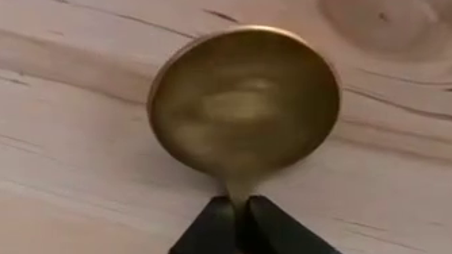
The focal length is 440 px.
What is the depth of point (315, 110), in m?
0.092
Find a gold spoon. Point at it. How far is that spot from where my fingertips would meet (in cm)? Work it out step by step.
Where the fingertips would meet: at (243, 215), depth ≈ 10.9 cm
Gold spoon: at (244, 91), depth ≈ 9.2 cm
Ahead = object depth - fingertip depth = 9.2 - 10.9 = -1.7 cm
Right of the fingertips ≈ -0.1 cm
Down from the fingertips ≈ -2.9 cm
Straight-line distance = √(ahead² + right² + down²) = √((-1.7)² + (-0.1)² + (-2.9)²) = 3.4 cm
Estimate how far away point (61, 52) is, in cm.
10.4
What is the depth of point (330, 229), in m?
0.106
